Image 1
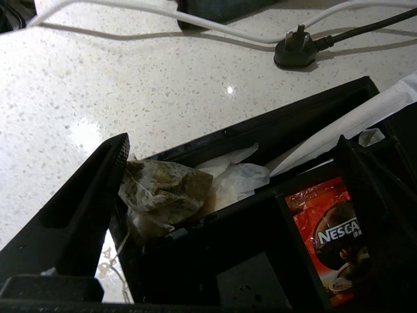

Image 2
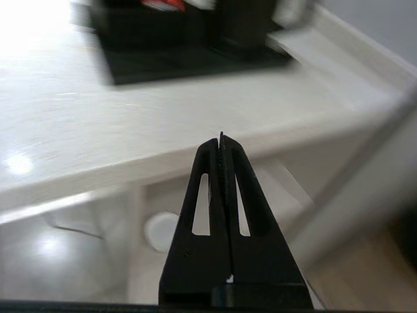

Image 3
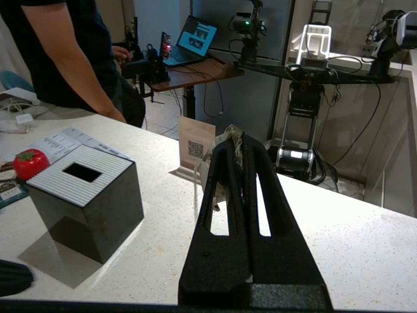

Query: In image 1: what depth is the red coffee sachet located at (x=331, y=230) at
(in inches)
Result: 6.5 in
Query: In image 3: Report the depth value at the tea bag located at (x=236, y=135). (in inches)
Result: 4.6 in
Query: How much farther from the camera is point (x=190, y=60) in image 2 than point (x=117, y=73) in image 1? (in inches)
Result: 6.6 in
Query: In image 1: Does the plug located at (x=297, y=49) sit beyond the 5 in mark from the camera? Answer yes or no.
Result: yes
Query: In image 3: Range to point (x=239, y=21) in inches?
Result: 45.2 in
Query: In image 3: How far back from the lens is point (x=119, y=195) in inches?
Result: 20.6 in
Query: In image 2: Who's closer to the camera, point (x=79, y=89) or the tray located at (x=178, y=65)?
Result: point (x=79, y=89)
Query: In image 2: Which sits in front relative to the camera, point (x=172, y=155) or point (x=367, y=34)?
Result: point (x=172, y=155)
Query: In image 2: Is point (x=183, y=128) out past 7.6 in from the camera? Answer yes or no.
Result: yes
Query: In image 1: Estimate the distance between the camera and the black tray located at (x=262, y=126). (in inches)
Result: 5.8 in
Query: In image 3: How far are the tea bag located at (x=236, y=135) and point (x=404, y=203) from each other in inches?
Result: 39.6 in
